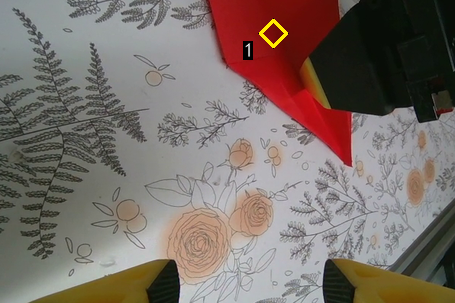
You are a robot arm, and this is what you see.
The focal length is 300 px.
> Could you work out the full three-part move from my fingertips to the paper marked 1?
right by 1.6 cm, up by 6.4 cm, forward by 14.5 cm
